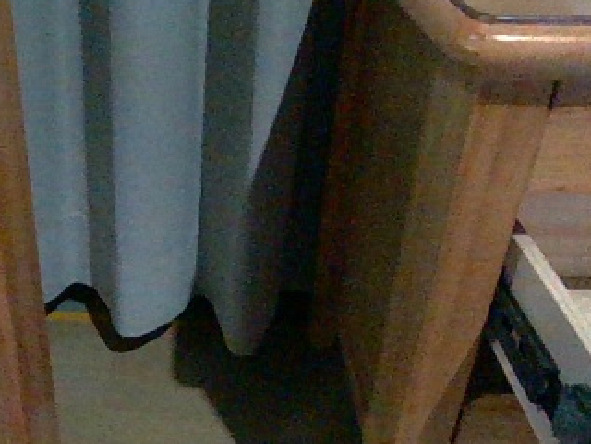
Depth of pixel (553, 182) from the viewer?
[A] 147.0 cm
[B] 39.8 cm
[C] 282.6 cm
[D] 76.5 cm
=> B
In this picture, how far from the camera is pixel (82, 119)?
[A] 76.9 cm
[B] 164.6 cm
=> A
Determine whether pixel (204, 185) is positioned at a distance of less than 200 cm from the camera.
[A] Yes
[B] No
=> A
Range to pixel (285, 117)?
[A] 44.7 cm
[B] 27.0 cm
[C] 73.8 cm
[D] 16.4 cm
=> C
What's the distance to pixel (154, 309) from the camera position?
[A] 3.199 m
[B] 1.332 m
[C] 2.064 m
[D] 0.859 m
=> D
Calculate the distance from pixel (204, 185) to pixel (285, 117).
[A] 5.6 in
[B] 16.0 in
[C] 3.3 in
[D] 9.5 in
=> A
